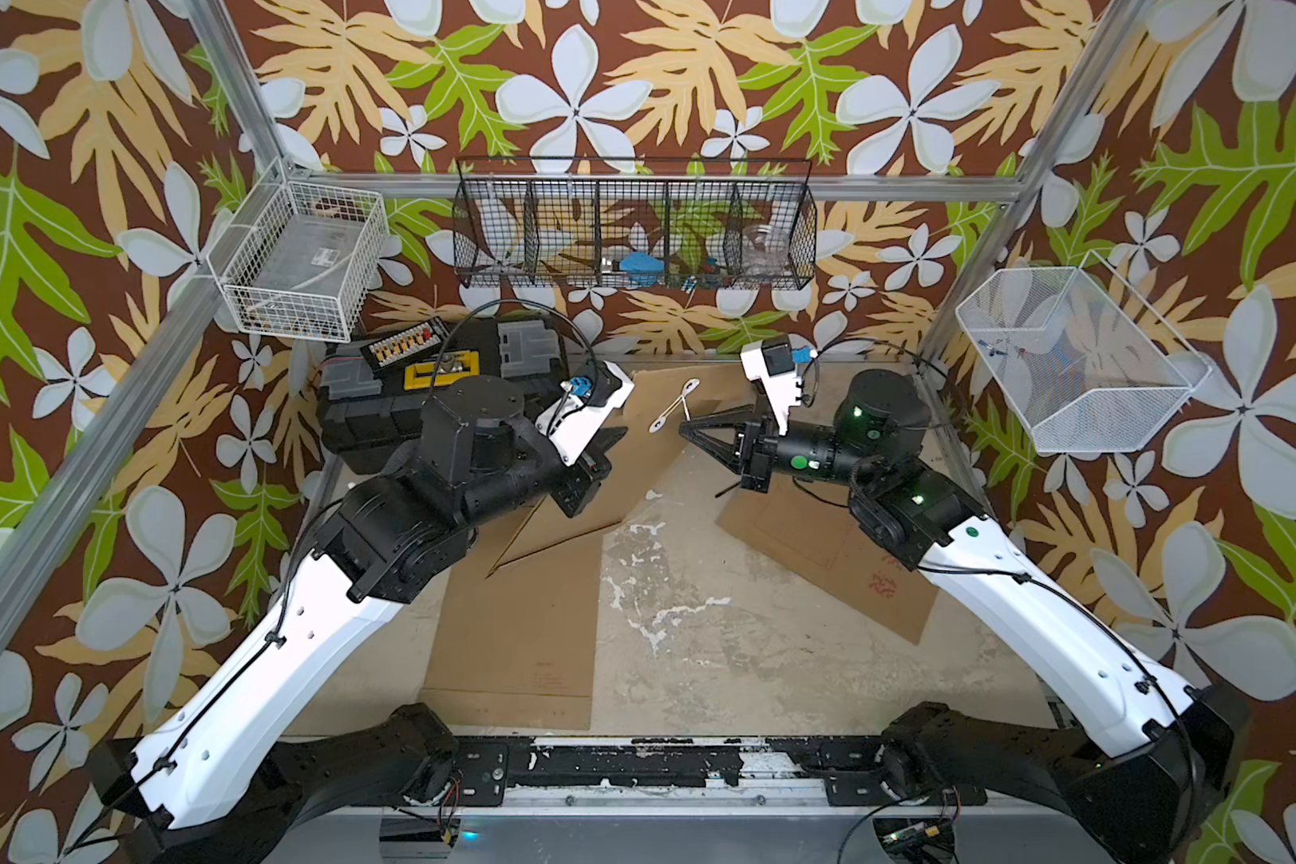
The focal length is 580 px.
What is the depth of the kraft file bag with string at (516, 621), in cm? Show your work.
Edges: (436, 615), (597, 627)
Physical size ~ 24.7 cm
Size in the image = sqrt((597 - 436)**2 + (627 - 615)**2) = 161 px
Depth = focal length * physical size / size in the image = 580 * 24.7 / 161 = 89.0 cm
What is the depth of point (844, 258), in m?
1.080
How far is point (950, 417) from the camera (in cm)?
119.5
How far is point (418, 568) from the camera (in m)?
0.411
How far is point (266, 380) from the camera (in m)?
0.914
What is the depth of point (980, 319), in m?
1.092
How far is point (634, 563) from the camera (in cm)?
94.6
